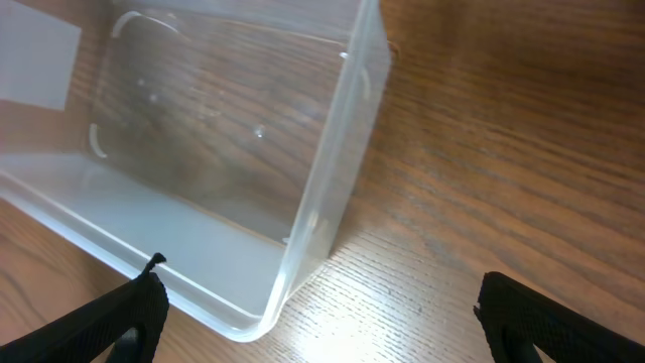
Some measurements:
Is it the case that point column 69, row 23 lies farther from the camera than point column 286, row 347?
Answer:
Yes
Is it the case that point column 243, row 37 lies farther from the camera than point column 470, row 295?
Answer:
Yes
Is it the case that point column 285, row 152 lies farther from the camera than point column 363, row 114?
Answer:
Yes
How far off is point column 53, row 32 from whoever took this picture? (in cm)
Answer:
28.8cm
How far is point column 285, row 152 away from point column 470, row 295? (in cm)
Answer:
16.1cm
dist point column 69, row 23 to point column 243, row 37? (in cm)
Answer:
17.0cm
